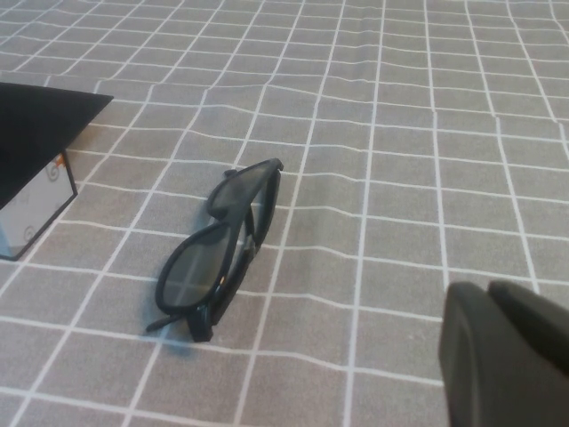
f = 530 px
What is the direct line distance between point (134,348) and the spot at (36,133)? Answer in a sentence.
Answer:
The direct distance between point (134,348) and the spot at (36,133) works out to 6.7 inches.
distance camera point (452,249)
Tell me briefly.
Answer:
The distance between the lens and point (452,249) is 12.9 inches.
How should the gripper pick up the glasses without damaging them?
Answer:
Grip the frame gently and avoid pressing on or scratching the lenses.
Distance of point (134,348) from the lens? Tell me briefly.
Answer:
From the lens, point (134,348) is about 10.6 inches away.
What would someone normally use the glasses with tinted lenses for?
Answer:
Shielding the eyes from bright sunlight.
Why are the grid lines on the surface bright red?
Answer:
They aren't red; they're white.
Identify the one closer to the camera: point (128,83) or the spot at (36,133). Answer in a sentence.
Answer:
Out of point (128,83) and the spot at (36,133), closest to the camera is the spot at (36,133).
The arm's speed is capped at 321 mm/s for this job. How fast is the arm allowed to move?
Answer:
Up to 321 mm/s.
